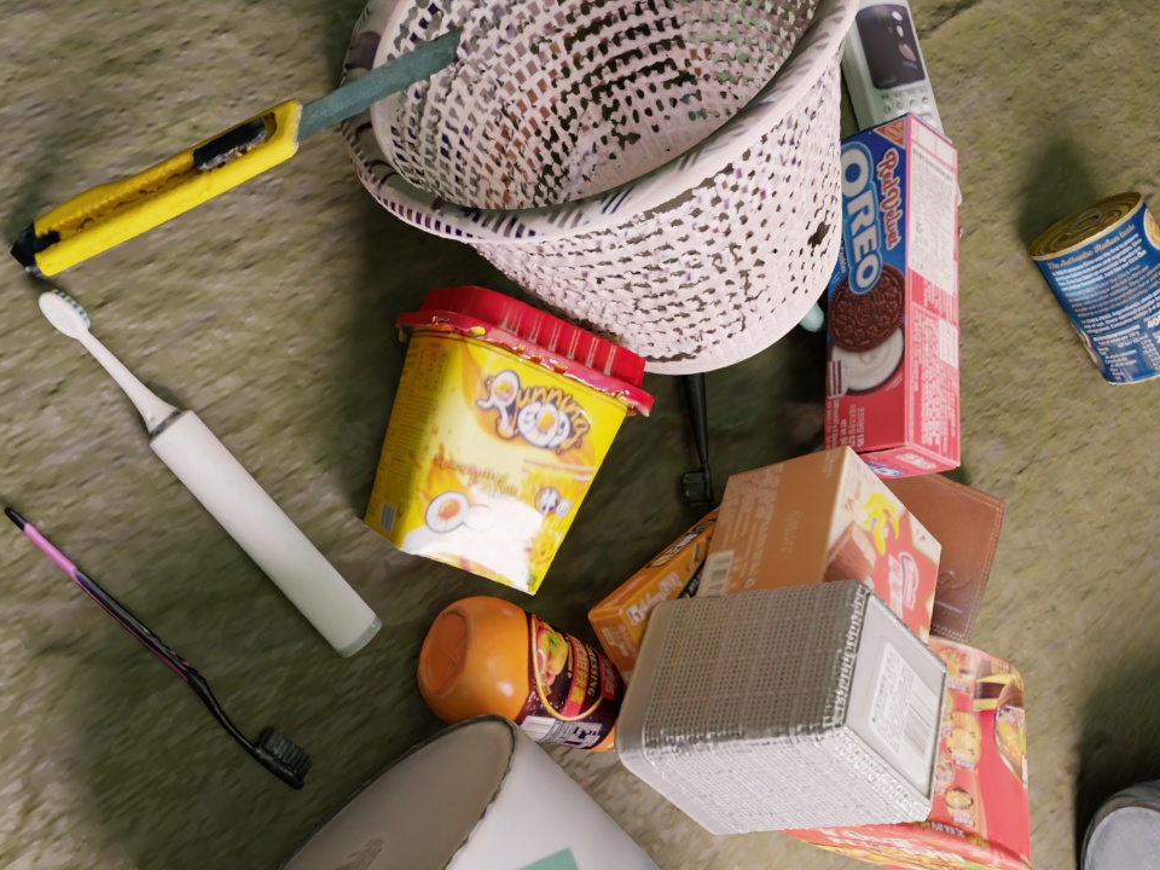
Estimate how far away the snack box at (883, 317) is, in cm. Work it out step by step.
Edge pixels: (896, 117), (896, 476)
Actual size across the line of sight ≈ 21.1 cm
Size in the image = 476 − 117 = 359 px
Focal length ≈ 1110 px
Depth = focal length × actual size / size in the image = 1110 × 21.1 / 359 = 65.2 cm
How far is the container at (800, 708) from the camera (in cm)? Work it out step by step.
Edge pixels: (620, 708), (941, 708)
Actual size across the line of sight ≈ 14.6 cm
Size in the image = 941 − 620 = 321 px
Depth = focal length × actual size / size in the image = 1110 × 14.6 / 321 = 50.5 cm
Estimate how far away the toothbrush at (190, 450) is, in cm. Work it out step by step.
Edge pixels: (48, 293), (366, 645)
Actual size across the line of sight ≈ 22.4 cm
Size in the image = √((366 − 48)² + (645 − 293)²) = 474 px
Depth = focal length × actual size / size in the image = 1110 × 22.4 / 474 = 52.5 cm
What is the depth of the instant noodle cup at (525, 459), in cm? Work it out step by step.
Edge pixels: (545, 311), (434, 561)
Actual size across the line of sight ≈ 13.4 cm
Size in the image = √((545 − 434)² + (561 − 311)²) = 274 px
Depth = focal length × actual size / size in the image = 1110 × 13.4 / 274 = 54.3 cm
